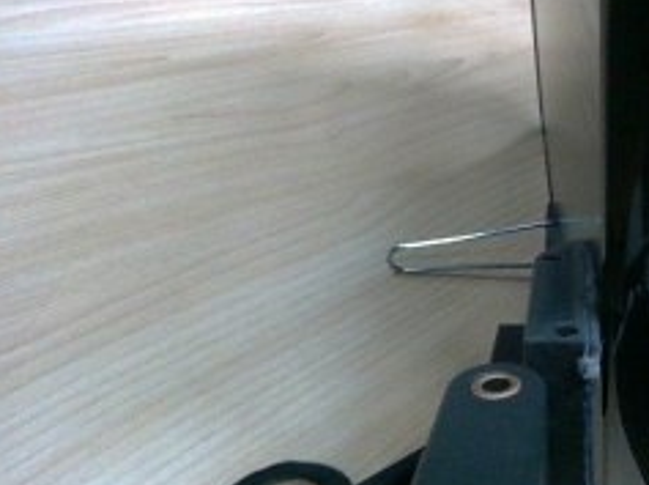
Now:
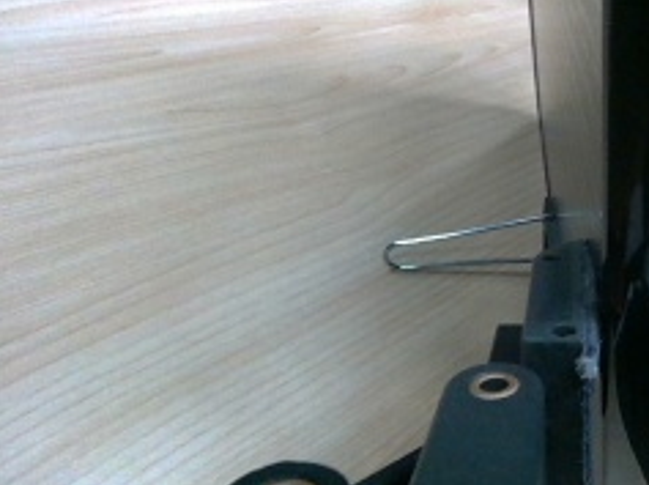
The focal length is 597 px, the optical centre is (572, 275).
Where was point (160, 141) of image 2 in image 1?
[166, 146]
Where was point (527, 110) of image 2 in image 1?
[529, 116]
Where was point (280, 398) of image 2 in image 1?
[287, 401]
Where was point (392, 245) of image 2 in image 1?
[397, 248]
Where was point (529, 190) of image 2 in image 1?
[532, 195]
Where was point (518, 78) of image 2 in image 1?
[520, 83]
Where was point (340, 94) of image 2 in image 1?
[344, 99]
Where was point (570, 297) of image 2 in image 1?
on the gripper
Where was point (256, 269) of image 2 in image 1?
[262, 273]
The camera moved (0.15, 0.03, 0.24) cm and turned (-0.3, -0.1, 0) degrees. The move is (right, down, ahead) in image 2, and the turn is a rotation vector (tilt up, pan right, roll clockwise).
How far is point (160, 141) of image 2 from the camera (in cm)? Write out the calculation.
Same point in image 1: (166, 146)
Lens distortion: small
With the camera's turn undone = (166, 146) rotated by (0.3, 0.1, 0) degrees = (167, 143)
Parallax in x = 167 - 160 = 7 px, too small to triangulate
Depth by eye ≈ 26.8 cm
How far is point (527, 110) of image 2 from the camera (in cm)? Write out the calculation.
Same point in image 1: (529, 116)
Lens distortion: small
With the camera's turn undone = (529, 116) rotated by (0.3, 0.1, 0) degrees = (530, 113)
Parallax in x = 530 - 527 = 3 px, too small to triangulate
Depth by eye ≈ 38.2 cm
